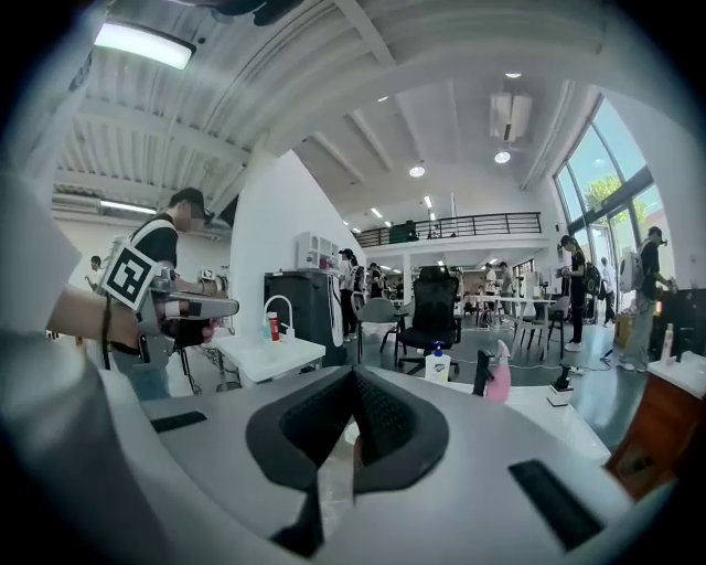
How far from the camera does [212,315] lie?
190mm

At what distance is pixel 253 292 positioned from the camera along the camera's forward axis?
138.4 centimetres

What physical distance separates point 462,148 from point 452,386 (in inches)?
270.50

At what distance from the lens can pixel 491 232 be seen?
4734 millimetres

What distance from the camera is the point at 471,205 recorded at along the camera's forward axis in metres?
5.055

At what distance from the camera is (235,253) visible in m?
1.366

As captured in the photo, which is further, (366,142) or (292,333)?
(366,142)

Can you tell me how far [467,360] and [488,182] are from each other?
21.132 feet

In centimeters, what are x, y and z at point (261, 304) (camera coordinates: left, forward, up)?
(87.9, 145.0, -18.4)

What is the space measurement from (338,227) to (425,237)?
397.7cm

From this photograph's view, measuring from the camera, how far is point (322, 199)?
339.4 cm

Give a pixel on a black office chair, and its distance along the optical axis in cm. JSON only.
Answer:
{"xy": [429, 309], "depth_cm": 170.4}

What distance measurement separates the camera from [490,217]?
15.487 ft

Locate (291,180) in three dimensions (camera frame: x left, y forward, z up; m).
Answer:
(1.121, 2.570, 1.848)

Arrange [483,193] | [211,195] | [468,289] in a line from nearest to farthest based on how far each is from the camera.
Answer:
[211,195] → [483,193] → [468,289]

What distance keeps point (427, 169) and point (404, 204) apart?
67.26 inches

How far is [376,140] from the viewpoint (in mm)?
4599
